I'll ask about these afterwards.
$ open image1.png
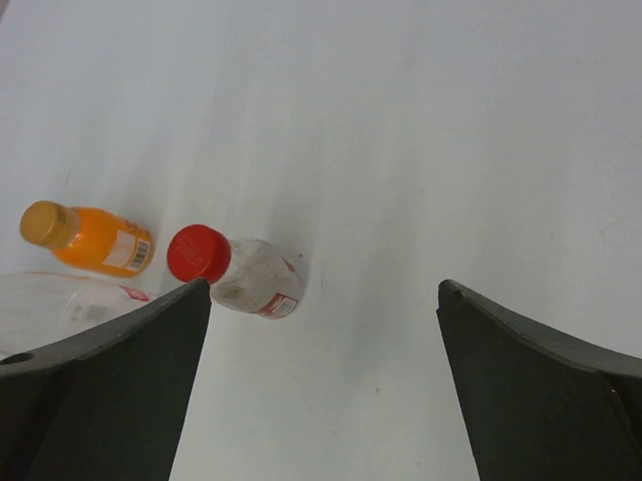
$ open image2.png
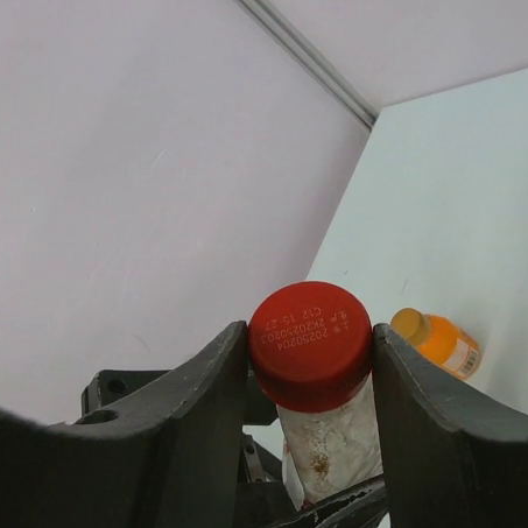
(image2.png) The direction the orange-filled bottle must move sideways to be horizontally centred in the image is left.
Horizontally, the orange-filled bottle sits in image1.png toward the left.
